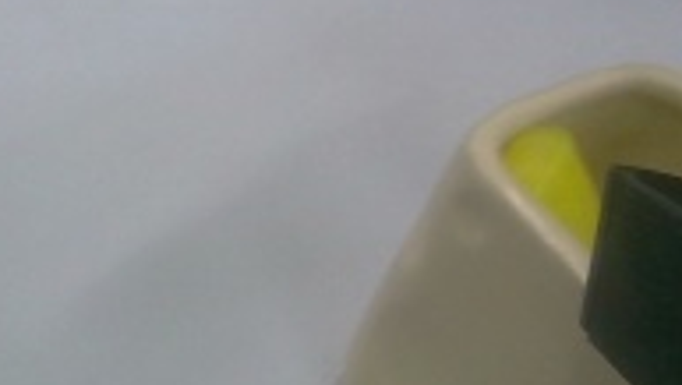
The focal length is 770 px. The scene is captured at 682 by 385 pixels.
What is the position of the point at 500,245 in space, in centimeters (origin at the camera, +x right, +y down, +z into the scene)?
(3.1, 1.1, 16.6)

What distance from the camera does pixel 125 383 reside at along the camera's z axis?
22.3 cm

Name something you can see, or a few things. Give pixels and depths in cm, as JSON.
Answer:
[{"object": "cup", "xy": [517, 383], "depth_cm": 17.3}]

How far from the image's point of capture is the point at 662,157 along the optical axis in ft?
0.711

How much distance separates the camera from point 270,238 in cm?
27.8

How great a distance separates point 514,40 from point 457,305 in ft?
0.880

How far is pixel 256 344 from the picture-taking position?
0.247 metres

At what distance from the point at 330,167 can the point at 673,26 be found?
262 mm

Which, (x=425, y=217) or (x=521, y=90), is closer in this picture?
(x=425, y=217)

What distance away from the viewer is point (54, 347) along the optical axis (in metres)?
0.223

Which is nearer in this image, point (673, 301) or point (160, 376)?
point (673, 301)

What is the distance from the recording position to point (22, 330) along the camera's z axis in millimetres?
223

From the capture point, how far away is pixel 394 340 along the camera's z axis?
204mm

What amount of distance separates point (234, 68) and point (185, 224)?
3.75 inches

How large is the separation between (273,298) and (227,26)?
153mm

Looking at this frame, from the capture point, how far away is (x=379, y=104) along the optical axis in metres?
0.350

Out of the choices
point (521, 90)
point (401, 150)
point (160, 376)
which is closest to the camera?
point (160, 376)

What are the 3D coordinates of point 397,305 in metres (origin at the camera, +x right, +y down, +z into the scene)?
(0.013, 0.028, 0.201)
